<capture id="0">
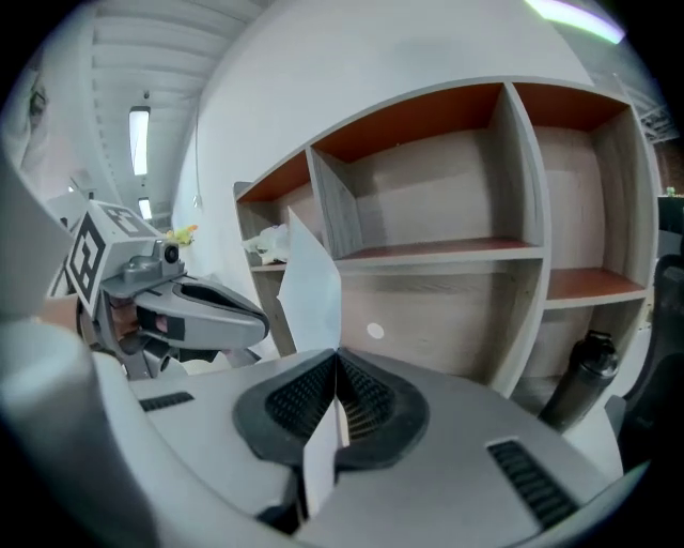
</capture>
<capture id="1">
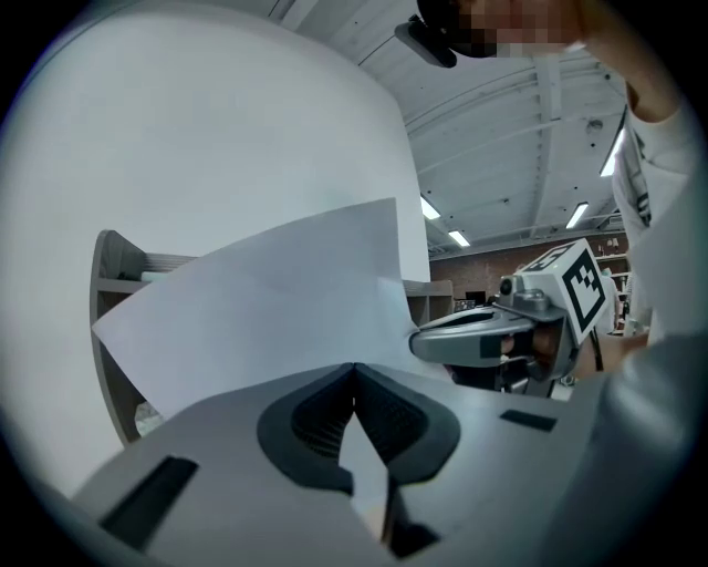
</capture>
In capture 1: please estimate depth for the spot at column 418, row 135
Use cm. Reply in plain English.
136.1 centimetres.
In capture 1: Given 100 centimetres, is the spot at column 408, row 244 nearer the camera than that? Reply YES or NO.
YES
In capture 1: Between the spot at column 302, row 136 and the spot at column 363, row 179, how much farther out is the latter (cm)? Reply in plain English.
By about 14.8 centimetres.
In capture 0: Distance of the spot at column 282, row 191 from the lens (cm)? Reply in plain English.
44.1 centimetres.
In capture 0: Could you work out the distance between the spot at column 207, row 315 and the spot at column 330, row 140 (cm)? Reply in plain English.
roughly 29.7 centimetres
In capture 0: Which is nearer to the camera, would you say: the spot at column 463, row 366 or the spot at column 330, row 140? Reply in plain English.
the spot at column 330, row 140
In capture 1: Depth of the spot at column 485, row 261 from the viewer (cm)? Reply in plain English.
Somewhere near 408.5 centimetres.
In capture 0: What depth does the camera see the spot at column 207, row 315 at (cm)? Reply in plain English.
9.4 centimetres from the camera.
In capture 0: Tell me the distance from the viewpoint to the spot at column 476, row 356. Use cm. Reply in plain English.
Looks like 28.7 centimetres.
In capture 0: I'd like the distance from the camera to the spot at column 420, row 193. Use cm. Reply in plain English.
About 28.1 centimetres from the camera.
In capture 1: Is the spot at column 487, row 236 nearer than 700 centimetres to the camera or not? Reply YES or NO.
YES
